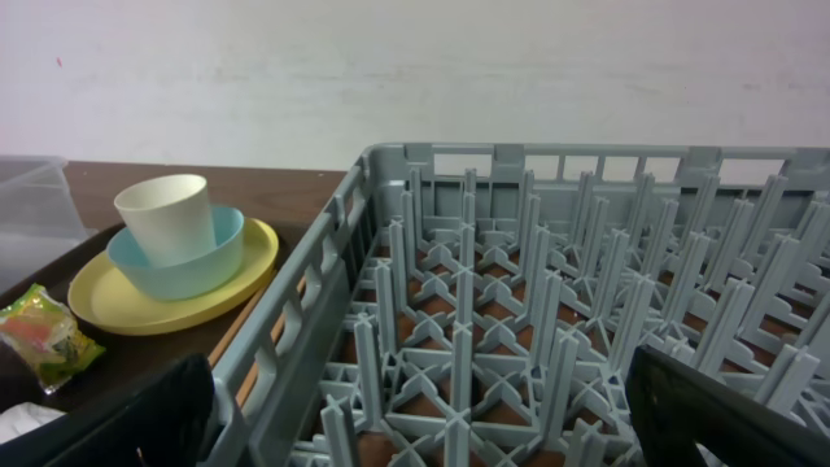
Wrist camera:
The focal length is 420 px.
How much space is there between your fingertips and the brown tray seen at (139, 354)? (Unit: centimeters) About 33cm
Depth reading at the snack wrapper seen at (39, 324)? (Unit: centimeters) About 36cm
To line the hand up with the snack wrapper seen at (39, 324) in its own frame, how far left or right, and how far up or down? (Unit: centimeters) Left by 32cm, down by 15cm
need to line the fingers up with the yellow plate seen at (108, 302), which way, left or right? Left
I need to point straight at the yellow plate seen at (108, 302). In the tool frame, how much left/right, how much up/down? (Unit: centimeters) Left by 28cm, down by 14cm
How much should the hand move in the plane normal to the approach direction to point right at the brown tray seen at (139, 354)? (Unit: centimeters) Left by 22cm, down by 15cm
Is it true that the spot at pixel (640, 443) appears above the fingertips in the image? No
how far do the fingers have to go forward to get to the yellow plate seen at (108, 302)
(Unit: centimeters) About 24cm
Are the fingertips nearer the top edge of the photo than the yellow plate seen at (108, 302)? No
